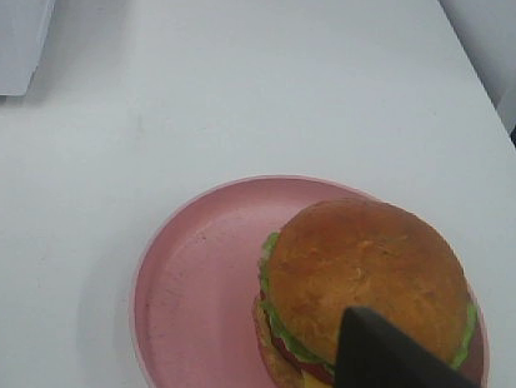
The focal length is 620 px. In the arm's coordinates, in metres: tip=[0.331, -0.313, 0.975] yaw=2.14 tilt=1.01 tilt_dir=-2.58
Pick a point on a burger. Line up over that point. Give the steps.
Burger: pixel (364, 288)
Going straight down, the gripper lands: below the image
Gap right in the image: about 0.095 m
Gap up in the image: about 0.084 m
Image right, in the arm's axes = (cos(yaw), sin(yaw)) = (cos(2.14), sin(2.14)) = (-0.539, 0.842)
Image up, in the arm's axes = (-sin(yaw), cos(yaw)) = (-0.842, -0.539)
Move = gap right * image right + gap up * image up = 0.095 * (-0.539, 0.842) + 0.084 * (-0.842, -0.539) = (-0.122, 0.035) m
Target = tip + move = (0.331, -0.313) + (-0.122, 0.035) = (0.209, -0.278) m
Length of the move = sqrt((-0.122)^2 + 0.035^2) = 0.127 m
Already lined up (within 0.02 m)? 0.127 >= 0.02, so no
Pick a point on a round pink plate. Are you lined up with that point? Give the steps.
Round pink plate: pixel (204, 321)
Going straight down, the gripper lands: below the image
Gap right in the image: about 0.034 m
Gap up in the image: about 0.118 m
Image right, in the arm's axes = (cos(yaw), sin(yaw)) = (cos(2.14), sin(2.14)) = (-0.539, 0.842)
Image up, in the arm's axes = (-sin(yaw), cos(yaw)) = (-0.842, -0.539)
Move = gap right * image right + gap up * image up = 0.034 * (-0.539, 0.842) + 0.118 * (-0.842, -0.539) = (-0.118, -0.035) m
Target = tip + move = (0.331, -0.313) + (-0.118, -0.035) = (0.213, -0.348) m
Length of the move = sqrt((-0.118)^2 + (-0.035)^2) = 0.123 m
Lined up (within 0.02 m)? 0.123 >= 0.02, so no
